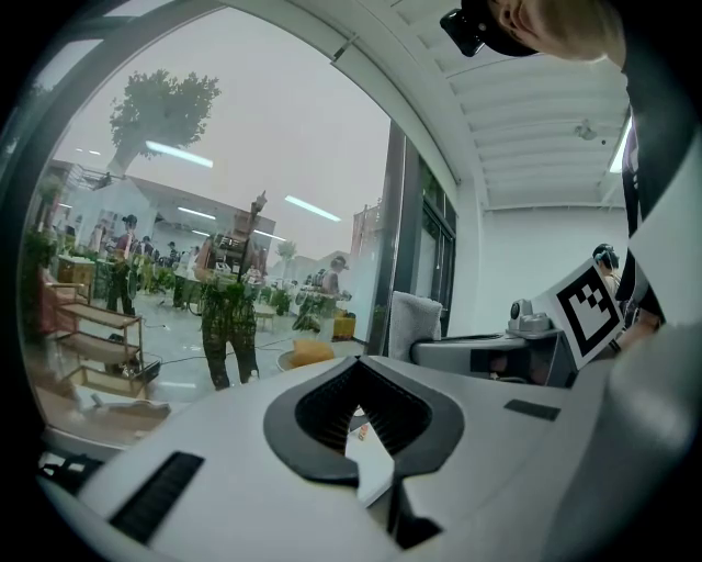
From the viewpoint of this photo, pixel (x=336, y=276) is 834 mm away.
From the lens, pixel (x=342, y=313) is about 870 mm away.
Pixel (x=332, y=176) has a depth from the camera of 803 mm.
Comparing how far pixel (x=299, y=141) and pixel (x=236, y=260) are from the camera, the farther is pixel (x=299, y=141).
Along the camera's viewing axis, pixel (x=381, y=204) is 1024 mm out.
